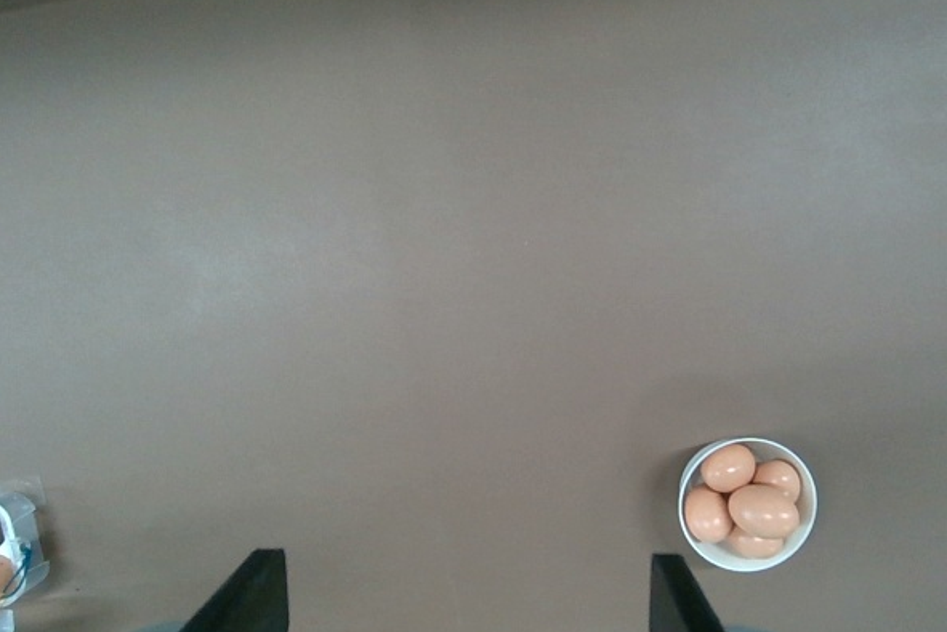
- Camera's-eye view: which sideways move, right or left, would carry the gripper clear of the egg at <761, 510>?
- Left.
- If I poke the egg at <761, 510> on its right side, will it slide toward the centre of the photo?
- Yes.
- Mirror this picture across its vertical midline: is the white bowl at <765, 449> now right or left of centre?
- Left.
